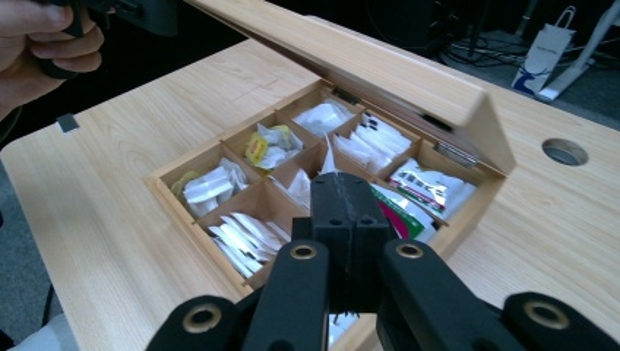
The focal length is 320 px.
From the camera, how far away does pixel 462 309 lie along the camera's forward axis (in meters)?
0.053

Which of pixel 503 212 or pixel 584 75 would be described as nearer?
pixel 503 212

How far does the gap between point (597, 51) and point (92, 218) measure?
2432 millimetres

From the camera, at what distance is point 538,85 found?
1.553 metres

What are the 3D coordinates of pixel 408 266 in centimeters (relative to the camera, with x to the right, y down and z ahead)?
(2.0, 1.9, 6.4)

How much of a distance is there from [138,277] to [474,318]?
1.065 feet

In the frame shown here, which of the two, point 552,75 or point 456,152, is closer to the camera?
point 456,152

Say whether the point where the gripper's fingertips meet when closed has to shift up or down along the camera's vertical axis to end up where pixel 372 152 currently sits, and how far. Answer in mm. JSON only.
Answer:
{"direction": "up", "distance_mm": 28}

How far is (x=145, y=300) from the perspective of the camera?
287 millimetres

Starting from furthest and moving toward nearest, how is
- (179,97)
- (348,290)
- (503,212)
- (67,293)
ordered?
(179,97), (503,212), (67,293), (348,290)

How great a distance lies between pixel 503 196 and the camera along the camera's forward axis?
13.62 inches

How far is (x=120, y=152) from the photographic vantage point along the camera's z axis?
16.63 inches

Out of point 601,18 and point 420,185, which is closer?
point 420,185

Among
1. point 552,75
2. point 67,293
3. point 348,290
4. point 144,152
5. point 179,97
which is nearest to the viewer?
point 348,290

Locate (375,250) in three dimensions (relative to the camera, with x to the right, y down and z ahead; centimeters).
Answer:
(1.6, 1.8, 7.8)

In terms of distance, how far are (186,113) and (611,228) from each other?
0.529 meters

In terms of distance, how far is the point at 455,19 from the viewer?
72.24 inches

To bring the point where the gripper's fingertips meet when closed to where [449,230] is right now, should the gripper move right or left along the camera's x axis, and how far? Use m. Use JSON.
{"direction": "right", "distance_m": 0.096}

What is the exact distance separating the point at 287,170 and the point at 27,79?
0.221 m

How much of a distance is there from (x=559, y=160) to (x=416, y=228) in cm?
27.0

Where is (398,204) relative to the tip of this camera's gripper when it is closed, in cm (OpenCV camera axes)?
(6.2, 1.6, 14.2)

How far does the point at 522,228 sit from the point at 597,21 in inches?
80.09

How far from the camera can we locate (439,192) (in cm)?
26.7

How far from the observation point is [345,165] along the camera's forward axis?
0.301 metres

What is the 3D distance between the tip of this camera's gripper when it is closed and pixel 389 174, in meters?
0.192

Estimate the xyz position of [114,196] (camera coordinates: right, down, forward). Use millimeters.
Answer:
(-229, 25, 371)

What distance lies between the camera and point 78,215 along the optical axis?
0.356 meters
